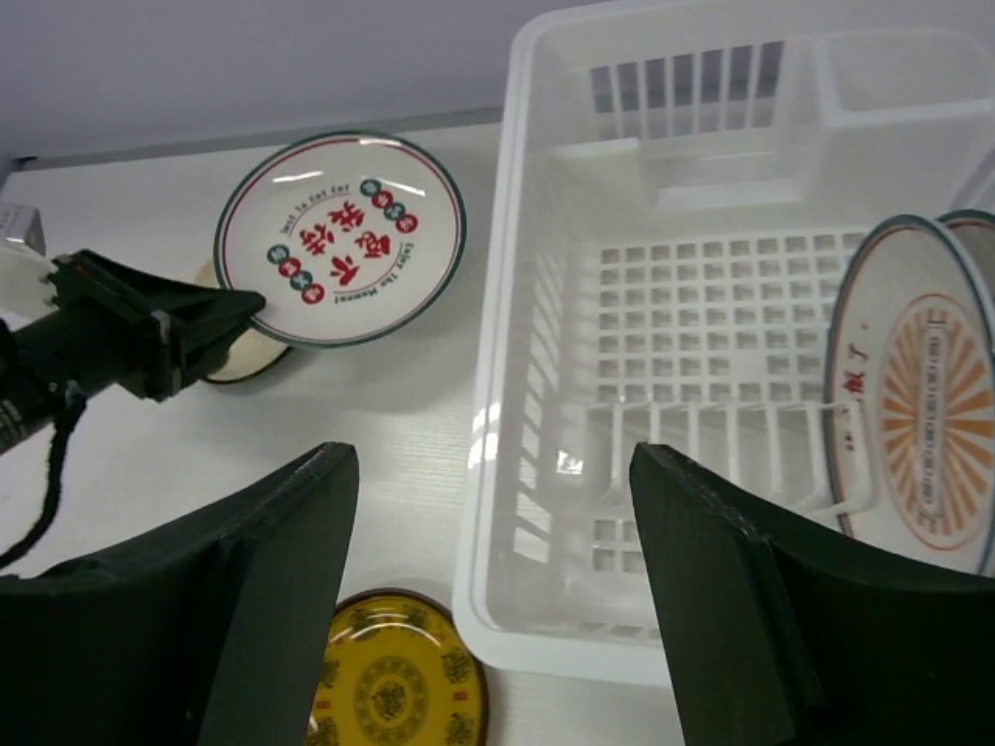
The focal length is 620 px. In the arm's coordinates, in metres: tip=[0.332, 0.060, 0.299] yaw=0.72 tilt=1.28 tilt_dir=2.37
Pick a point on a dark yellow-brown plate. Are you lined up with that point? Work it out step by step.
Dark yellow-brown plate: pixel (397, 684)
Going straight down, the gripper lands at: (611, 574)
Offset right in the image ≈ -0.151 m
Offset up in the image ≈ -0.069 m
Image right, in the arm's axes = (cos(yaw), sin(yaw)) = (cos(0.72), sin(0.72)) = (0.752, 0.659)
Image up, in the arm's axes = (-sin(yaw), cos(yaw)) = (-0.659, 0.752)
Move = offset right × image right + offset up × image up = -0.151 × (0.752, 0.659) + (-0.069) × (-0.659, 0.752) = (-0.068, -0.151) m
Target = tip + move = (0.332, 0.060) + (-0.068, -0.151) = (0.264, -0.091) m
Length of the move = √((-0.068)² + (-0.151)²) = 0.166 m
Lined up (within 0.02 m)? 0.166 ≥ 0.02, so no
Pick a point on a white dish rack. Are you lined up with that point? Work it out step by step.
White dish rack: pixel (529, 311)
Going straight down, the gripper lands at: (611, 574)
Offset right in the image ≈ -0.029 m
Offset up in the image ≈ 0.145 m
Image right, in the arm's axes = (cos(yaw), sin(yaw)) = (cos(0.72), sin(0.72)) = (0.752, 0.659)
Image up, in the arm's axes = (-sin(yaw), cos(yaw)) = (-0.659, 0.752)
Move = offset right × image right + offset up × image up = -0.029 × (0.752, 0.659) + 0.145 × (-0.659, 0.752) = (-0.117, 0.090) m
Target = tip + move = (0.332, 0.060) + (-0.117, 0.090) = (0.215, 0.150) m
Length of the move = √((-0.117)² + 0.090²) = 0.148 m
Lined up (within 0.02 m)? 0.148 ≥ 0.02, so no
